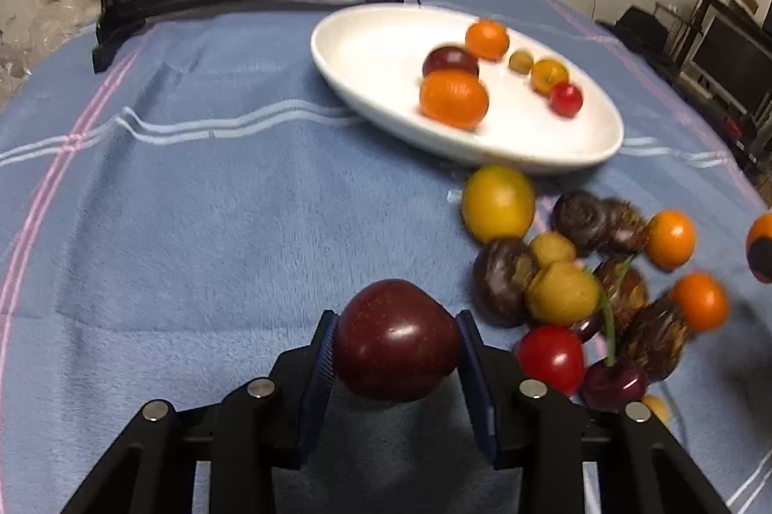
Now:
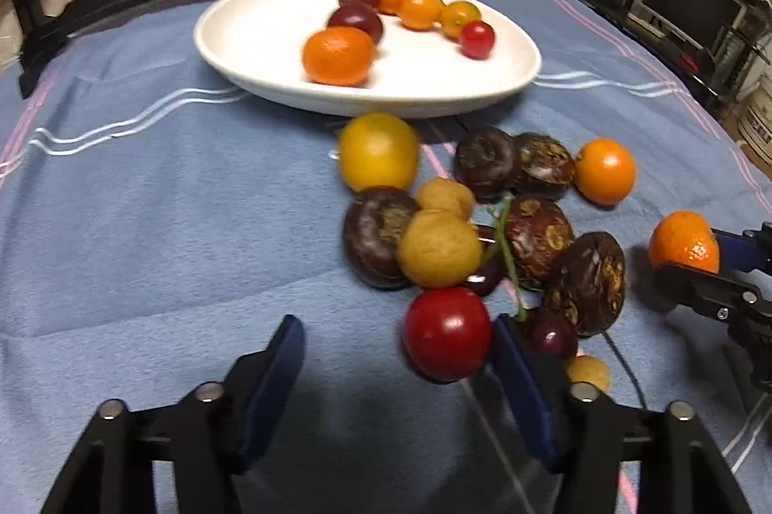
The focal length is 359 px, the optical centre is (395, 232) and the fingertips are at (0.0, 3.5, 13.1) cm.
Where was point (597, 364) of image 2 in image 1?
[659, 403]
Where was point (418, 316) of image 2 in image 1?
[532, 350]
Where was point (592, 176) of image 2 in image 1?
[662, 243]
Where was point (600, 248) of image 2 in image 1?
[674, 311]
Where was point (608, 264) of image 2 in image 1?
[677, 325]
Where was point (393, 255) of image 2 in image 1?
[522, 298]
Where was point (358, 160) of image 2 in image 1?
[487, 209]
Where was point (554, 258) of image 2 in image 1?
[635, 314]
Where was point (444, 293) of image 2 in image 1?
[554, 333]
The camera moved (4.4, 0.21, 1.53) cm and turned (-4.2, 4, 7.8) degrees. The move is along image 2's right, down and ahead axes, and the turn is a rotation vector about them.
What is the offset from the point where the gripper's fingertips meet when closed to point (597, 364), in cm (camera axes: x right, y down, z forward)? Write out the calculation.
In image 1: (659, 403)
Lens distortion: too large to triangulate
Estimated depth ≈ 11.1 cm
Right of the camera ≈ 7.5 cm
Down from the camera ≈ 4.9 cm
Offset = (right, down, depth) − fingertips = (7.5, 4.9, 11.1) − (0.0, 3.5, 13.1) = (7.5, 1.4, -2.0) cm
If I closed now, would that point be between the fingertips? no
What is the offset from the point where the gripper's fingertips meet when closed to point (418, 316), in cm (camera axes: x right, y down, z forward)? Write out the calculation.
In image 1: (532, 350)
Lens distortion: too large to triangulate
Estimated depth ≈ 11.2 cm
Right of the camera = (x − centre x) × depth ÷ focal length = (418 − 395) × 11.2 ÷ 359 = 0.7 cm
Down from the camera = (y − centre y) × depth ÷ focal length = (316 − 232) × 11.2 ÷ 359 = 2.6 cm
Offset = (right, down, depth) − fingertips = (0.7, 2.6, 11.2) − (0.0, 3.5, 13.1) = (0.7, -0.9, -1.9) cm
If I closed now, would that point be between the fingertips? maybe
